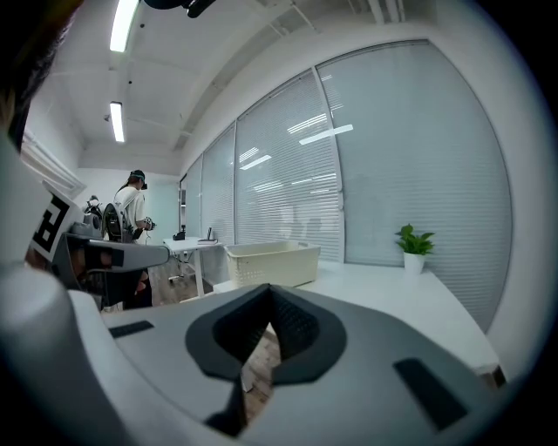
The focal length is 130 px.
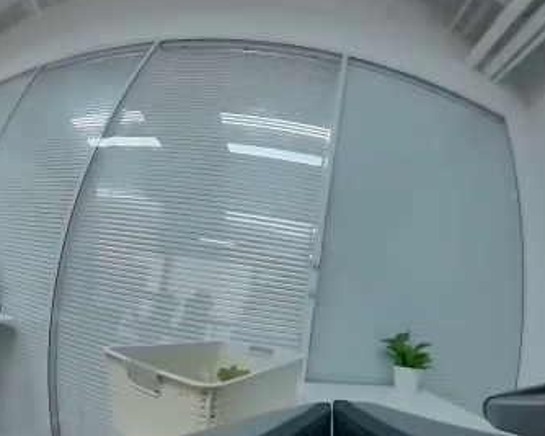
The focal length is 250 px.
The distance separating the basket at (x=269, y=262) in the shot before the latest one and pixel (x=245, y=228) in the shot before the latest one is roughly 0.92m.
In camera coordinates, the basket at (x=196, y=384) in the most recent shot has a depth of 0.24m.
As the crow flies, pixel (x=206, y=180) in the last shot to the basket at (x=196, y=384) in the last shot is 0.87m.
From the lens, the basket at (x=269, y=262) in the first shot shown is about 0.40m away.
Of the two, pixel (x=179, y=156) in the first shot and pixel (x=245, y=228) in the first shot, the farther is pixel (x=179, y=156) in the first shot.
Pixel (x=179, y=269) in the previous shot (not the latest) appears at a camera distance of 1.96m.
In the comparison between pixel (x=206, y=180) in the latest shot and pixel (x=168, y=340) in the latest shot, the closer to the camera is pixel (x=168, y=340) in the latest shot.
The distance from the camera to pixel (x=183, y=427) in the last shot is 0.24m.
